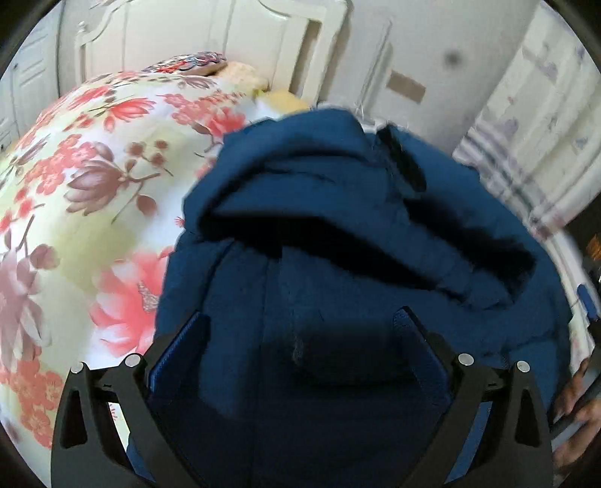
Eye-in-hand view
- farther from lens, the spot at pixel (489, 182) or the spot at pixel (177, 203): the spot at pixel (489, 182)
- larger camera distance the spot at pixel (473, 101) or the spot at pixel (257, 353): the spot at pixel (473, 101)
- the spot at pixel (489, 182) → the spot at pixel (257, 353) length: 98 centimeters
- the spot at pixel (179, 286) depth: 11 centimeters
- viewer distance to the spot at pixel (291, 280): 12 centimeters
- the spot at pixel (386, 294) z-depth: 12 centimeters
